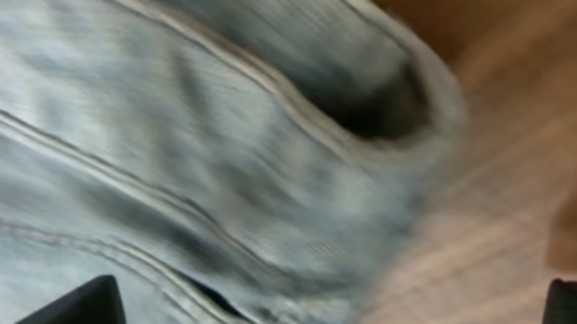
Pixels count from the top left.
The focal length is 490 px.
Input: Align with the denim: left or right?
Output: Left.
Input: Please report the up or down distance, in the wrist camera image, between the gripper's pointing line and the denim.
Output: Up by 0.027 m.
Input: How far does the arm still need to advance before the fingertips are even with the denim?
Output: About 0.027 m.
